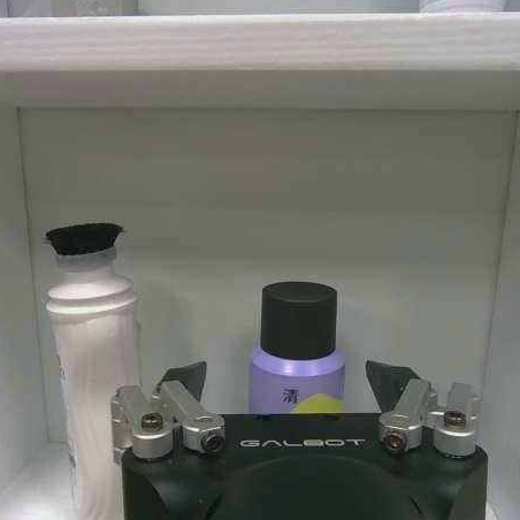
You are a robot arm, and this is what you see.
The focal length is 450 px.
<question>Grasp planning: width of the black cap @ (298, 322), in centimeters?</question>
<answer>3.2 cm</answer>
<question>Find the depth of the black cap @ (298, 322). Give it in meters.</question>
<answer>0.189 m</answer>
